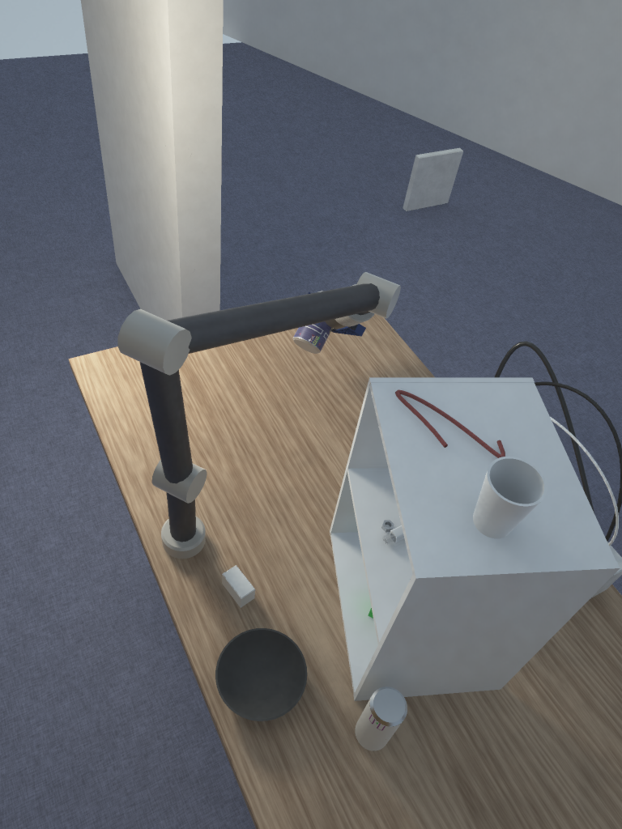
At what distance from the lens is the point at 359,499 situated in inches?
40.21

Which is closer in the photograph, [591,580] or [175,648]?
[591,580]

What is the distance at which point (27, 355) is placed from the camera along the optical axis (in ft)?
8.265

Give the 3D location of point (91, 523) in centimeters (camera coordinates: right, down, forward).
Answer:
(-70.3, 34.9, 207.2)

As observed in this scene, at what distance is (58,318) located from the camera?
8.779ft

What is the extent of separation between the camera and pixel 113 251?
301.4 cm

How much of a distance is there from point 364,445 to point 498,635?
1.094 feet

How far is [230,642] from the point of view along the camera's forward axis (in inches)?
40.31

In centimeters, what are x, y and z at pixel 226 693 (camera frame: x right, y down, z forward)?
(-12.9, 42.7, 98.8)

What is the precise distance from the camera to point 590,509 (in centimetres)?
80.4

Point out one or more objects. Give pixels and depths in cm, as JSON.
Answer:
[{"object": "can", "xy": [381, 718], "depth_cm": 88.4}, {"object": "plug", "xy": [394, 535], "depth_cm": 97.1}]

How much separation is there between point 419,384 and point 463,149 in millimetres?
3690

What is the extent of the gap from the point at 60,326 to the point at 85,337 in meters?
0.125

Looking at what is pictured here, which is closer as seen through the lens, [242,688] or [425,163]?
[242,688]

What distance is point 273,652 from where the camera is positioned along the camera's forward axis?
1.050m

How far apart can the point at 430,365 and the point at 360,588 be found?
1732 mm

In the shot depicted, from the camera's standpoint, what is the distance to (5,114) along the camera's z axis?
3.742m

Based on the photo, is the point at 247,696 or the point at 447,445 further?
the point at 247,696
